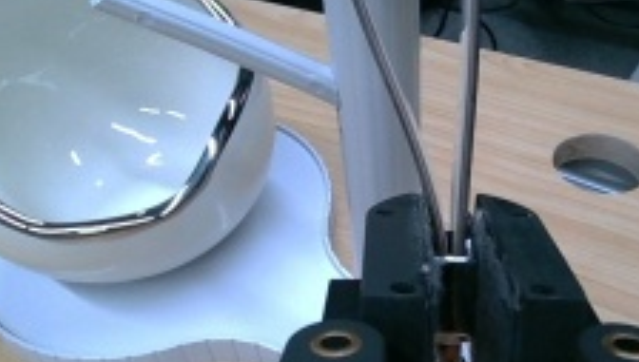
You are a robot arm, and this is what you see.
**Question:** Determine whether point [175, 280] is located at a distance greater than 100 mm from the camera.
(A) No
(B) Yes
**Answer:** B

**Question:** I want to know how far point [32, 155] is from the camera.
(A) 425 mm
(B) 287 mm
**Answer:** B

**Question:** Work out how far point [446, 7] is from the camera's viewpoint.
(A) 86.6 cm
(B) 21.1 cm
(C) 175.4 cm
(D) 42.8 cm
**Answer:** C

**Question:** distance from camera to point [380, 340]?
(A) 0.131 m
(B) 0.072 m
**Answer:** B

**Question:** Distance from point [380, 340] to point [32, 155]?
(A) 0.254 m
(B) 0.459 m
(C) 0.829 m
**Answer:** A

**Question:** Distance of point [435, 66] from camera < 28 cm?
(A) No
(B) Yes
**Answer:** A

